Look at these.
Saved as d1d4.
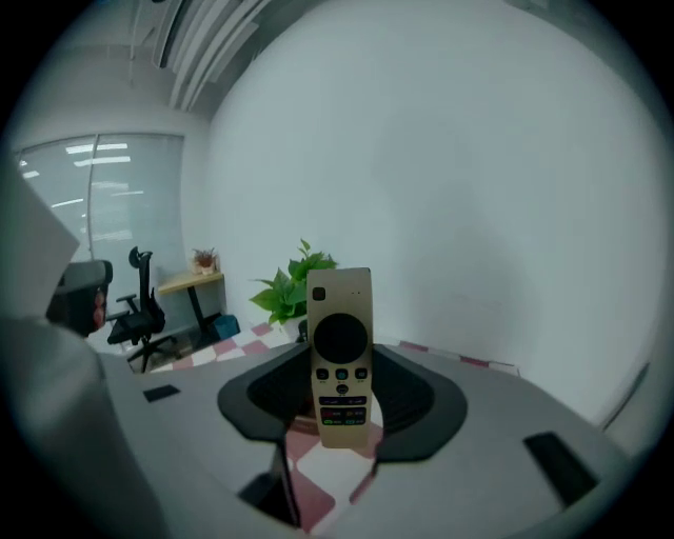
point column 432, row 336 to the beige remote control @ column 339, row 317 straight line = 41.7 centimetres
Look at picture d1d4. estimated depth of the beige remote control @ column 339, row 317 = 10.6 centimetres
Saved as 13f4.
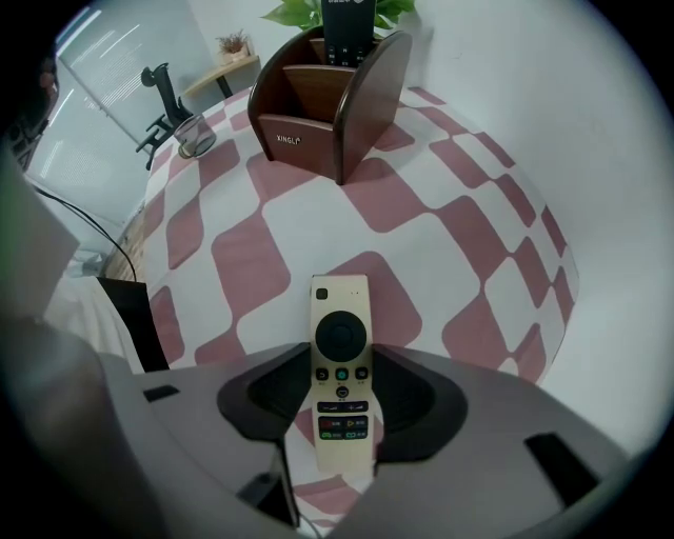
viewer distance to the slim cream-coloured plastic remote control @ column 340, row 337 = 10.1 centimetres
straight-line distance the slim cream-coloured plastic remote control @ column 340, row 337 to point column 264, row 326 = 6.6 centimetres
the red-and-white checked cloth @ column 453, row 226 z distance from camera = 13.9 centimetres
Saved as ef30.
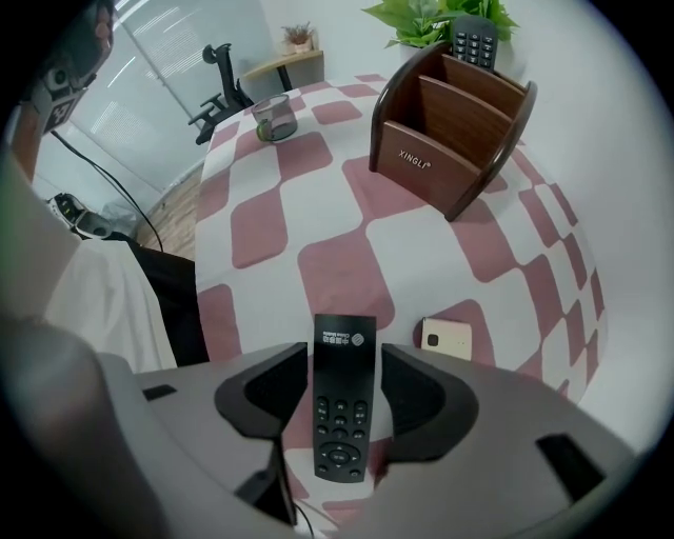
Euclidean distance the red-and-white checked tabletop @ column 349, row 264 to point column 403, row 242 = 5.2 centimetres
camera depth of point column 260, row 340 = 12.4 centimetres
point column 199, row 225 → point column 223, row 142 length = 19.1 centimetres
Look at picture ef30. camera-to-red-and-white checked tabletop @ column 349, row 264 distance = 13.2 centimetres
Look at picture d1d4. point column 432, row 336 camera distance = 39.0 centimetres
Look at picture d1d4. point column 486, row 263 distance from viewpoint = 28.4 centimetres
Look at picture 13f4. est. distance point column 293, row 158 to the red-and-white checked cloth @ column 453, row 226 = 18.0 centimetres
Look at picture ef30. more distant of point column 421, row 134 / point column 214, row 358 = point column 214, row 358
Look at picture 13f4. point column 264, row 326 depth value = 12.1 centimetres
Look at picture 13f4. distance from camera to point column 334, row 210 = 14.4 centimetres
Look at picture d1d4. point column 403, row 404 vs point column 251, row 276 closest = point column 403, row 404
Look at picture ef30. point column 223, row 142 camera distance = 21.4 centimetres
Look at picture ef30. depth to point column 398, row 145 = 11.0 centimetres
